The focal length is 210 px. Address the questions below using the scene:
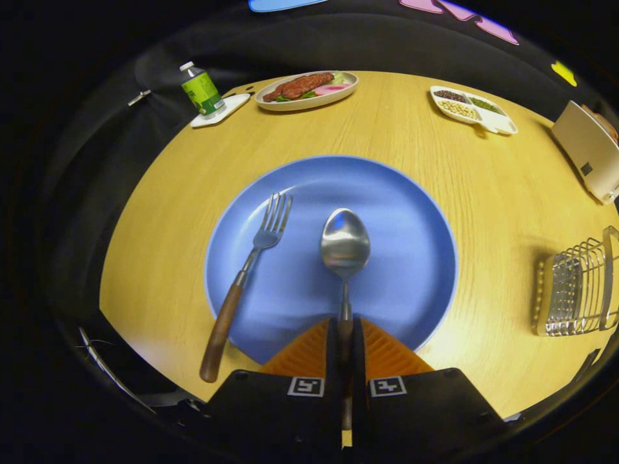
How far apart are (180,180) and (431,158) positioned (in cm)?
38.4

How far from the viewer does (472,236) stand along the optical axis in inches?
6.31

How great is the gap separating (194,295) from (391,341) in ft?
0.694

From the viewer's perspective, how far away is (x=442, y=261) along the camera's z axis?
140 mm

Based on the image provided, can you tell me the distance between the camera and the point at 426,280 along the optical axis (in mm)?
144

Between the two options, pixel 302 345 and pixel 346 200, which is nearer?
pixel 302 345

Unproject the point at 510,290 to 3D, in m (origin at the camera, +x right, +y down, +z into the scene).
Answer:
(0.190, 0.065, 0.125)

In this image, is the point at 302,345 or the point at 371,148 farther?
the point at 371,148

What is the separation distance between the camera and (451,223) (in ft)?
0.565

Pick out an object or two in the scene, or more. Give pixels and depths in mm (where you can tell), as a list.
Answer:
- wire cutlery holder (581, 287)
- spoon (345, 248): 169 mm
- pale boxy appliance (591, 151)
- round wooden bench (143, 225)
- large blue plate (394, 219): 177 mm
- small bottle (201, 90)

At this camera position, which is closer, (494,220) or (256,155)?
(494,220)

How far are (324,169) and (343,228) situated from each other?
2.98 inches

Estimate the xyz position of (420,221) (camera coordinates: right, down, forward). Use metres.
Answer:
(0.095, -0.011, 0.165)

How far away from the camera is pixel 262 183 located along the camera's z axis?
0.664 feet

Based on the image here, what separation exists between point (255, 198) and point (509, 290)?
276mm

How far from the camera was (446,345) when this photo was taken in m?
0.128

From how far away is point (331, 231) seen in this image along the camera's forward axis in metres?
0.180

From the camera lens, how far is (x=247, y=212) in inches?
8.12
